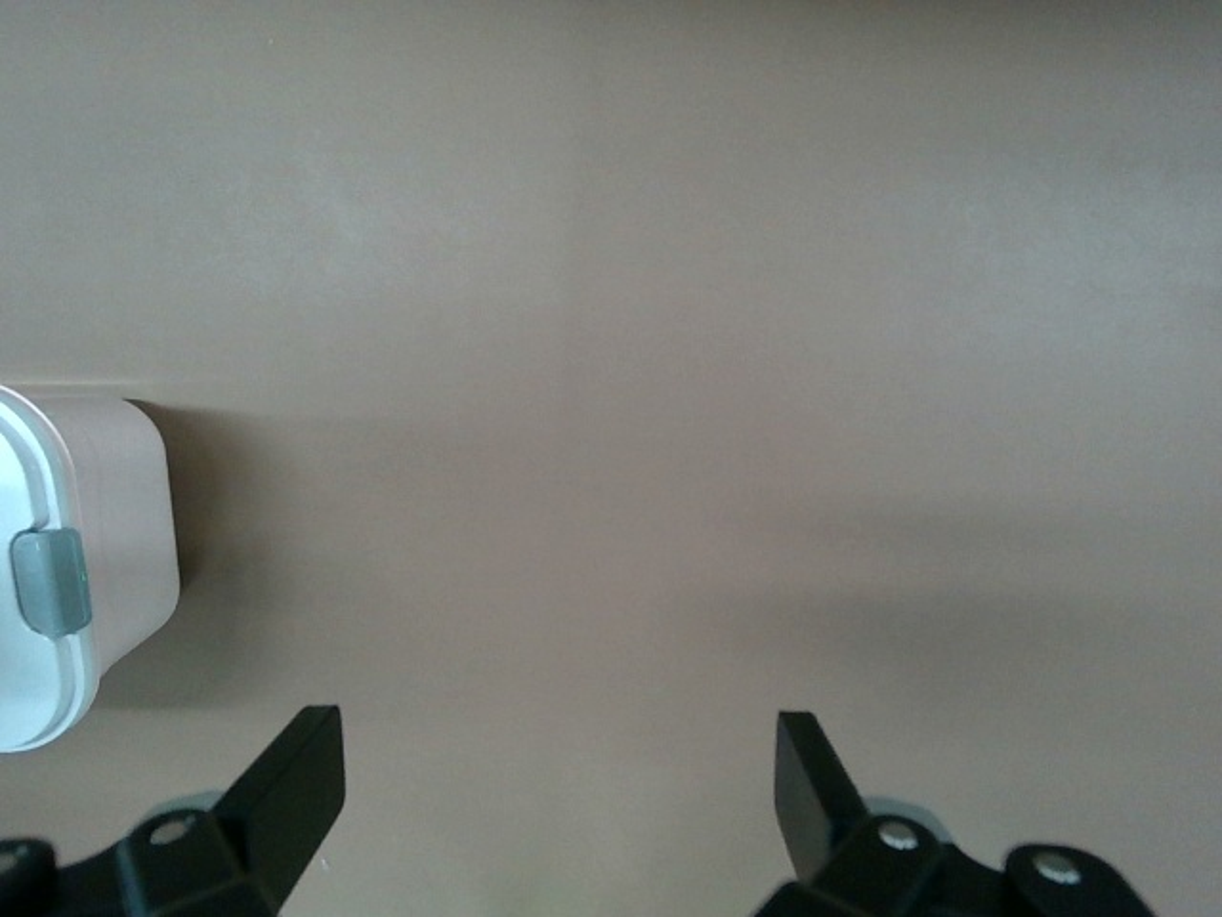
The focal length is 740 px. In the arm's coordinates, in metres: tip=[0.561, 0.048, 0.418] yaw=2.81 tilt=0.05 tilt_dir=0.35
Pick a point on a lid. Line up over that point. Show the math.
Lid: pixel (48, 673)
Where the gripper would land: (617, 459)
Gap right in the picture ≈ -0.346 m
Gap up in the picture ≈ -0.107 m
Picture right, in the arm's axes = (cos(yaw), sin(yaw)) = (cos(2.81), sin(2.81)) = (-0.946, 0.326)
Picture up, in the arm's axes = (-sin(yaw), cos(yaw)) = (-0.326, -0.946)
Move = gap right * picture right + gap up * picture up = -0.346 * (-0.946, 0.326) + (-0.107) * (-0.326, -0.946) = (0.362, -0.012) m
New position = tip + move = (0.561, 0.048) + (0.362, -0.012) = (0.923, 0.036) m
Length of the move = sqrt(0.362^2 + (-0.012)^2) = 0.362 m
Lined up to begin with (within 0.02 m)? 0.362 >= 0.02, so no
